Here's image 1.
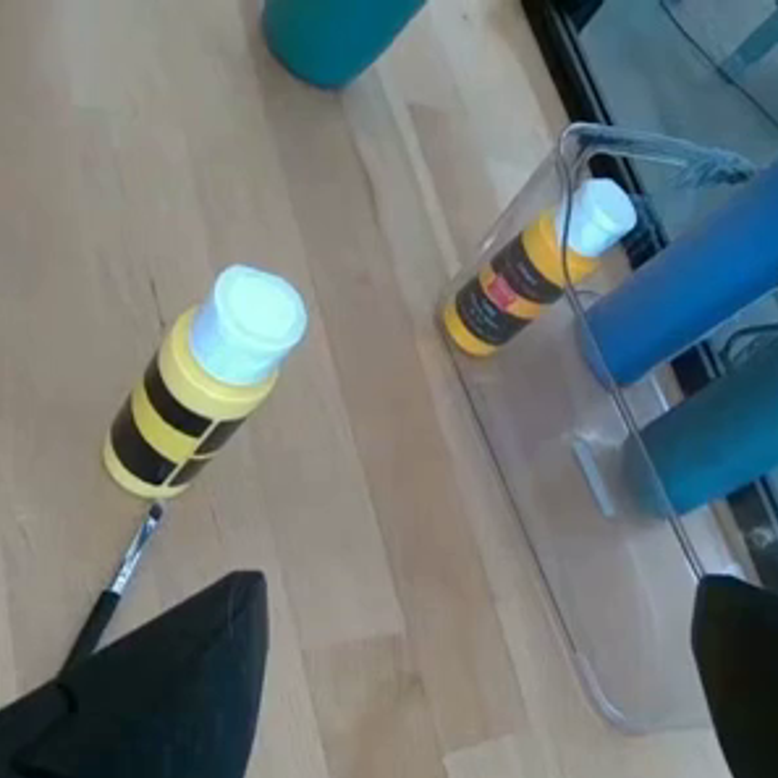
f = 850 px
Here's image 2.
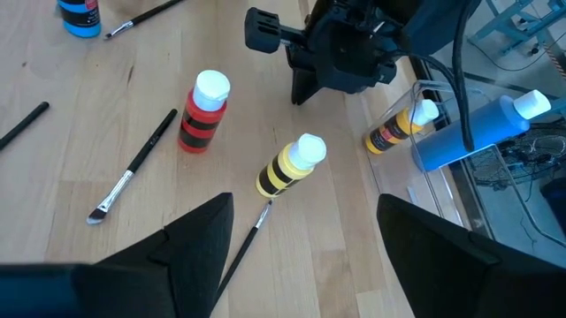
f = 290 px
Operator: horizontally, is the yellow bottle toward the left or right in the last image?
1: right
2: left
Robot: 1
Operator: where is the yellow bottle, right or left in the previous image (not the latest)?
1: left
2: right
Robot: 1
